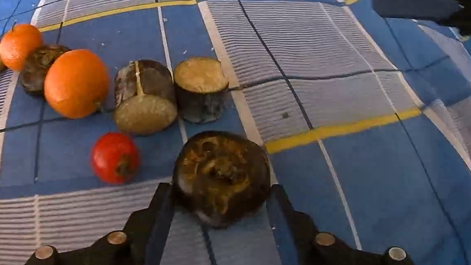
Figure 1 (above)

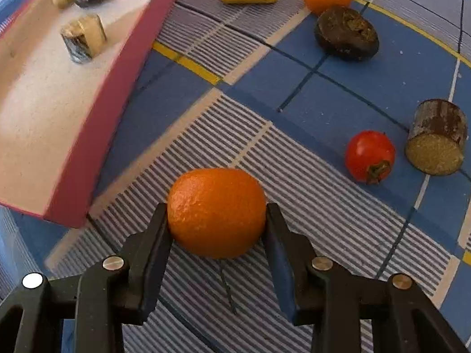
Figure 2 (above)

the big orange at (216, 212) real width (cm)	4
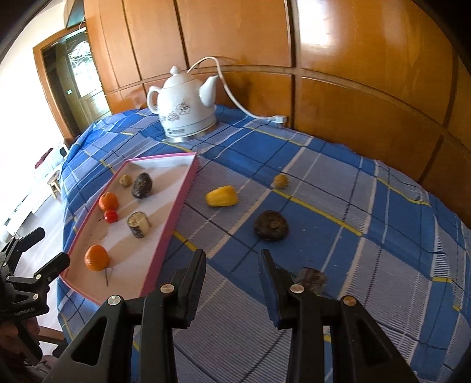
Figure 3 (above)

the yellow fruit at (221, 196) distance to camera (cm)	26
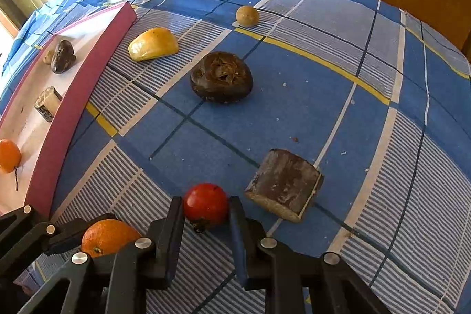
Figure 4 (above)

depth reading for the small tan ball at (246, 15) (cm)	18
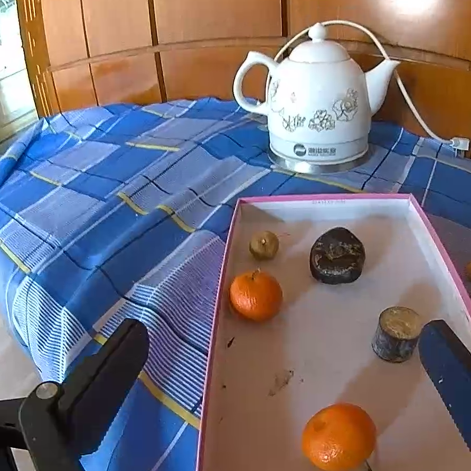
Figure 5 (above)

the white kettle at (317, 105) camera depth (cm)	38
